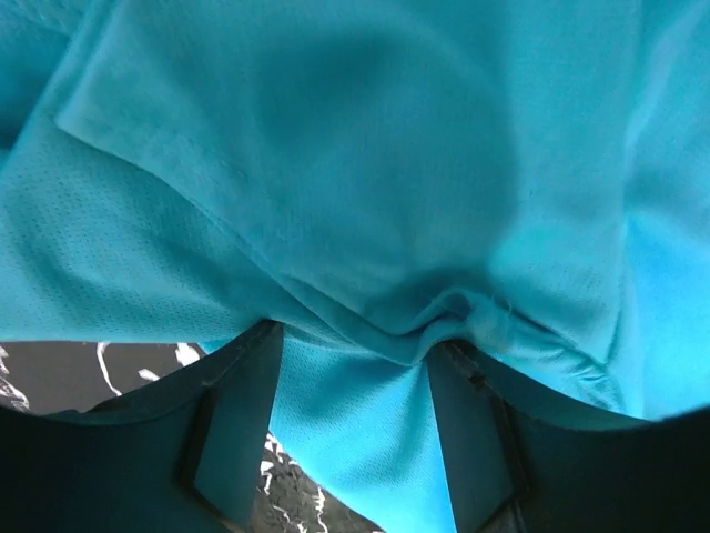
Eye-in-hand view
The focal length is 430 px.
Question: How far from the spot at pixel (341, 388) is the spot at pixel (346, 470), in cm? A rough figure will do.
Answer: Roughly 4 cm.

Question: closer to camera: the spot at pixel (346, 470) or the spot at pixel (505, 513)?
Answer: The spot at pixel (505, 513).

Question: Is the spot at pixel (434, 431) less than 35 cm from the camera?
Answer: Yes.

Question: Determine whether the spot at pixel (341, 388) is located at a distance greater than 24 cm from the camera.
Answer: No.

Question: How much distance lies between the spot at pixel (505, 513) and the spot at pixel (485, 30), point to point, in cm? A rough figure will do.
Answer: Roughly 10 cm.

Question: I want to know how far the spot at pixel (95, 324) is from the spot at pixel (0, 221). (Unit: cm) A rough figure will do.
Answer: Roughly 4 cm.

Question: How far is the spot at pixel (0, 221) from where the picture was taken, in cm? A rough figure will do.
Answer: Roughly 11 cm.

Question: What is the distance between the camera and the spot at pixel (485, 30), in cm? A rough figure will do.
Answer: Roughly 10 cm.

